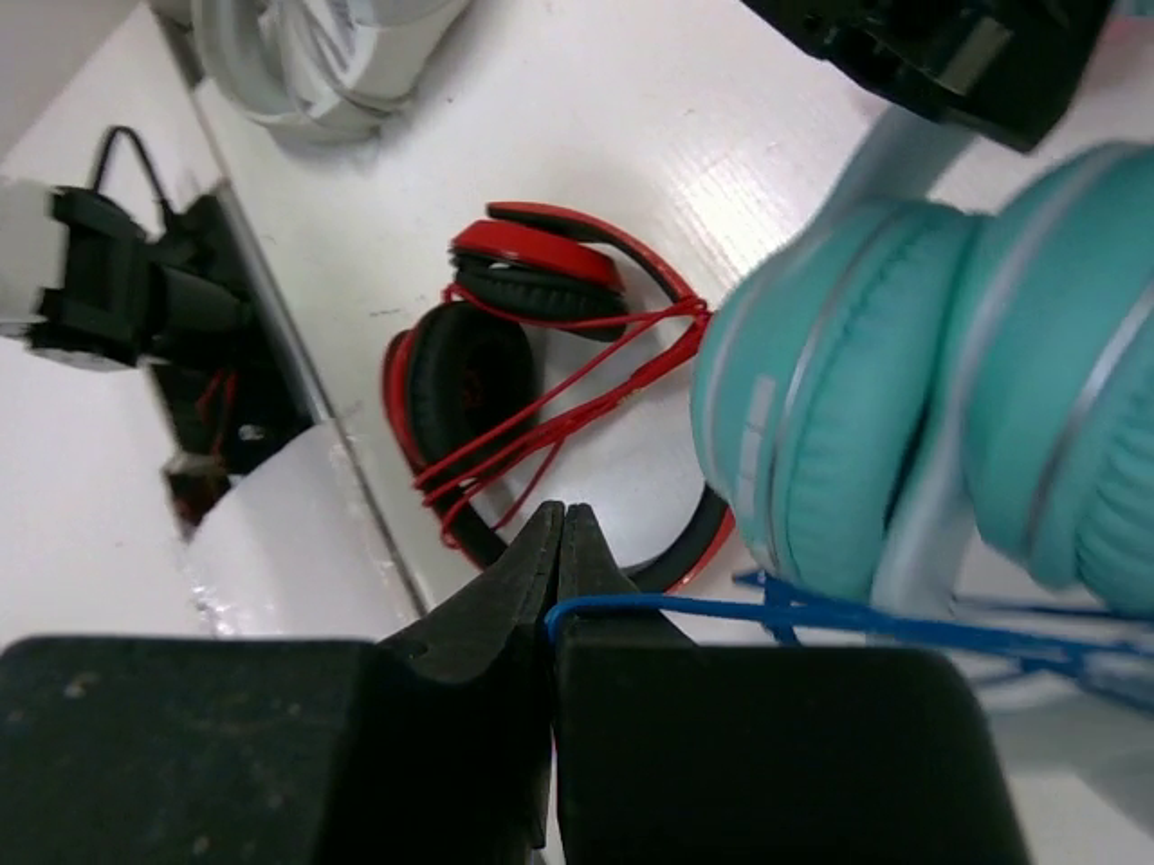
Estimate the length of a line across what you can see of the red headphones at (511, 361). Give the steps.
Actual size ≈ 14.6 cm
Opposite edges: (411, 465), (632, 237)
Size in pixels = sqrt((632 - 411)^2 + (465 - 237)^2) = 318 px
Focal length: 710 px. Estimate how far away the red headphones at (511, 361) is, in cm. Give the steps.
Distance = focal length * actual size / size in pixels = 710 * 14.6 / 318 = 32.6 cm
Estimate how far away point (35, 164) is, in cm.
58.7
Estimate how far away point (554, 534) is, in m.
0.121
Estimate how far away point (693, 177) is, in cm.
36.3
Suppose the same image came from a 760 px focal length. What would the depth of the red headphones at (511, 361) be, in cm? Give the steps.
Distance = focal length * actual size / size in pixels = 760 * 14.6 / 318 = 34.9 cm
